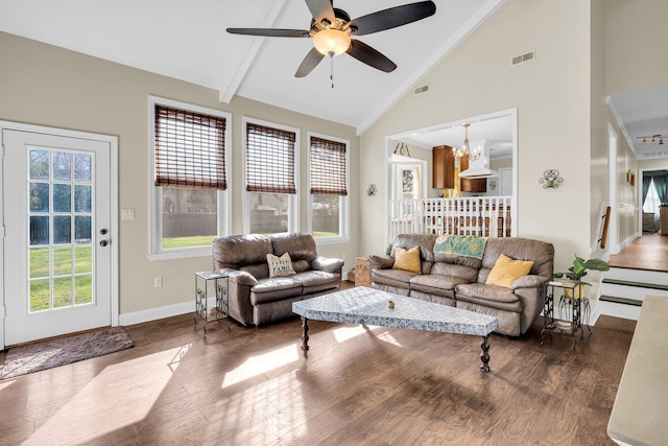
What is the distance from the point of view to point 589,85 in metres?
3.91

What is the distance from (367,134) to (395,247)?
2446 millimetres

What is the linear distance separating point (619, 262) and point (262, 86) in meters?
5.83

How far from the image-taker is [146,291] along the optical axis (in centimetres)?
412

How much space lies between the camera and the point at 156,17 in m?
3.51

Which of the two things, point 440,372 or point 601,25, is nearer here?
point 440,372

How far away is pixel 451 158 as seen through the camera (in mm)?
8352

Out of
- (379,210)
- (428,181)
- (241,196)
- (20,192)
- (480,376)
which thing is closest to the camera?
(480,376)

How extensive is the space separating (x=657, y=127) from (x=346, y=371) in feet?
26.7

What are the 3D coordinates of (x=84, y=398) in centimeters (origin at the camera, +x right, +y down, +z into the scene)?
(-179, 125, 243)

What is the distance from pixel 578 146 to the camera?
3.99 metres

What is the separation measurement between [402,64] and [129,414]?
5.33 metres

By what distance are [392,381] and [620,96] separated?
17.1ft

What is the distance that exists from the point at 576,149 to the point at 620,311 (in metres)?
2.08

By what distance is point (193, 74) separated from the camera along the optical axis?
4336 mm

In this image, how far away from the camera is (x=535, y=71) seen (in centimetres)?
430

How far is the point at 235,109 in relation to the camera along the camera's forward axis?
4.86 metres

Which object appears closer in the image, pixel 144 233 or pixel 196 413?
pixel 196 413

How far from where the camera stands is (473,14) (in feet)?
15.3

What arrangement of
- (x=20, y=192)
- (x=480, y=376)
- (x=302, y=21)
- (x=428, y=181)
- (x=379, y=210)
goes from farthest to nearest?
1. (x=428, y=181)
2. (x=379, y=210)
3. (x=302, y=21)
4. (x=20, y=192)
5. (x=480, y=376)

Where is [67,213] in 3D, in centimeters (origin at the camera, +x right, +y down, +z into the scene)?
(-283, -10, 361)

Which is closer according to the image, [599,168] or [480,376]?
[480,376]

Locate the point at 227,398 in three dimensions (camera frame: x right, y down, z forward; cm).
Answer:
(-76, 125, 241)
